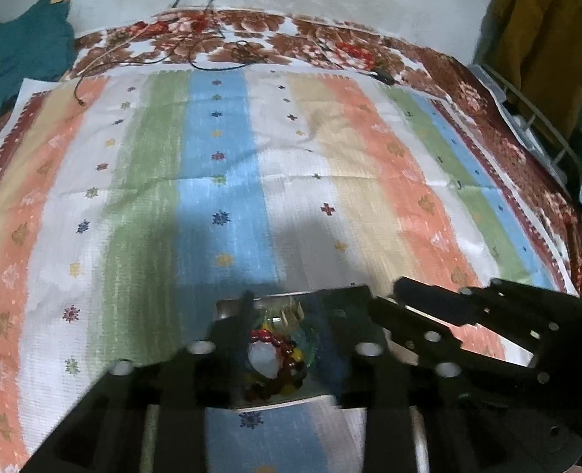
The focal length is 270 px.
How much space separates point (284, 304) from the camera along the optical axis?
240 millimetres

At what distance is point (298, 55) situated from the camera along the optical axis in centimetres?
65.3

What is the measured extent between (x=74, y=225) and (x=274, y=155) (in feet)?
1.02

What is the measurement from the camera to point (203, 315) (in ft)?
0.85

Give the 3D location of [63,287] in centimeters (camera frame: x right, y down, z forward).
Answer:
(-26.6, 6.1, 22.3)

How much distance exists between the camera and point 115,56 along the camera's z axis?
0.51 meters

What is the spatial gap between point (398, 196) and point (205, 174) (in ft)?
1.00

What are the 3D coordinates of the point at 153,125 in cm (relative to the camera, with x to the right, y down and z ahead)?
(-24.1, -19.5, 39.4)

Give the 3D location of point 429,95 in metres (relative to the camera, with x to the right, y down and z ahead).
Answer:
(0.487, -0.492, 0.746)

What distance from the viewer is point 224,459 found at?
0.17 metres

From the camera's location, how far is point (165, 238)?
29.3 centimetres

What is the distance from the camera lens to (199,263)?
0.946 ft

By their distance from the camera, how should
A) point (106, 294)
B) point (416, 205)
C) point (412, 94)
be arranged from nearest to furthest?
point (106, 294)
point (416, 205)
point (412, 94)

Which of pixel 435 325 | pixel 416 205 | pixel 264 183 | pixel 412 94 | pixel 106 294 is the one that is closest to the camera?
pixel 435 325

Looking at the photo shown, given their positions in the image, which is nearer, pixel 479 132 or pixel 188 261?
pixel 188 261

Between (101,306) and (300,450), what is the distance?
252 mm

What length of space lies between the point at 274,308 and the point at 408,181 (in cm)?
34.0

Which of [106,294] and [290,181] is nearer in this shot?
[106,294]

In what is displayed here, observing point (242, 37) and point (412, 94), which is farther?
point (412, 94)

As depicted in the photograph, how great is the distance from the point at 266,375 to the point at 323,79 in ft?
2.16

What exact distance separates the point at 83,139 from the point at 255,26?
66.1cm

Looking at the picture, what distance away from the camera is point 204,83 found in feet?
1.61

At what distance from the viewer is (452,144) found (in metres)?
0.59
